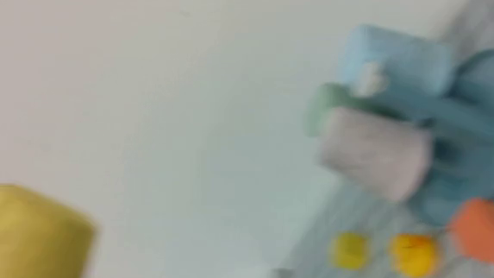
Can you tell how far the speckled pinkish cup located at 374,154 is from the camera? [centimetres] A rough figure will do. 43 centimetres.
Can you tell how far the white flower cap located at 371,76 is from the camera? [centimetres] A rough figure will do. 40 centimetres.
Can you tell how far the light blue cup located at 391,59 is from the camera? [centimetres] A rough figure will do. 41 centimetres.
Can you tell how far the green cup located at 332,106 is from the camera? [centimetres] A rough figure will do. 46 centimetres.
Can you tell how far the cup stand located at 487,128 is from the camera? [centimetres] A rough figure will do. 41 centimetres.
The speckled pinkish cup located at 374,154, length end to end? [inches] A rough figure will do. 4 inches.
